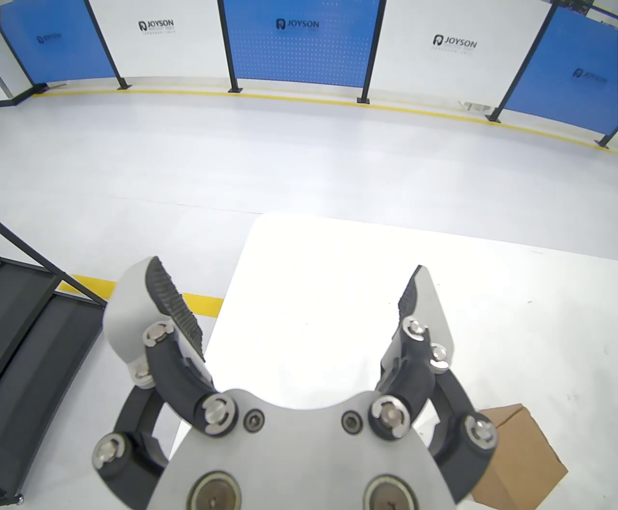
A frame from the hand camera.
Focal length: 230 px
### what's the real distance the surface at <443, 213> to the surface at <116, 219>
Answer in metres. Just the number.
2.10

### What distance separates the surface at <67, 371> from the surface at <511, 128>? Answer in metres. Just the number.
3.82

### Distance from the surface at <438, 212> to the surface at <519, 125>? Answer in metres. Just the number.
1.94

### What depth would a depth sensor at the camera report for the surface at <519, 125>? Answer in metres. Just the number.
2.24

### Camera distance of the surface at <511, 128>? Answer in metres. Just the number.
2.19

